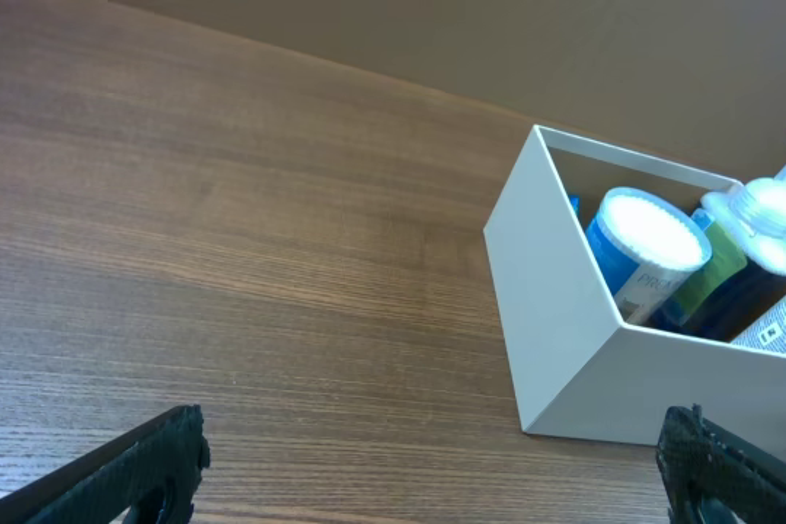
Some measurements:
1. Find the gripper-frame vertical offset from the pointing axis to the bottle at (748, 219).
down 3.8 centimetres
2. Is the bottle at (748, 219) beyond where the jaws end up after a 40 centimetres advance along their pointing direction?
nope
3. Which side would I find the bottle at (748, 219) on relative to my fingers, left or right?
right
